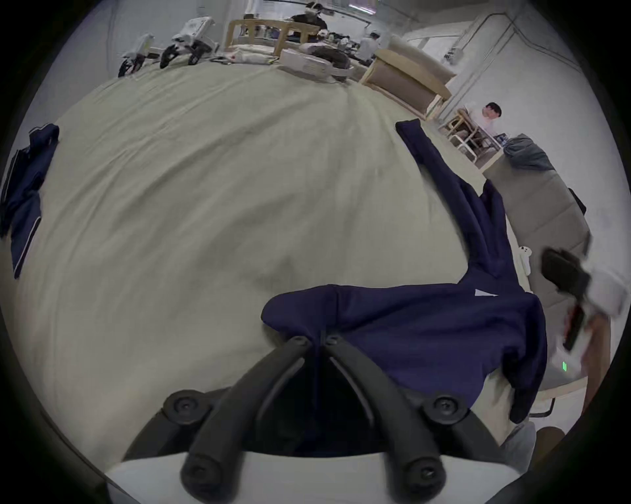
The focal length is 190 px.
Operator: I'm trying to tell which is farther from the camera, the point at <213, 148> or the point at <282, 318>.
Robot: The point at <213, 148>.
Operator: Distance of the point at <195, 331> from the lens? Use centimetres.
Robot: Roughly 8.4 cm.
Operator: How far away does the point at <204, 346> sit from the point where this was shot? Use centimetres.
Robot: Roughly 8.3 cm.
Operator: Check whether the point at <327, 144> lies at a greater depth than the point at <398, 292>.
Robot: Yes.
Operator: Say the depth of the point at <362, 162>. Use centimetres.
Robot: Roughly 20.3 cm.
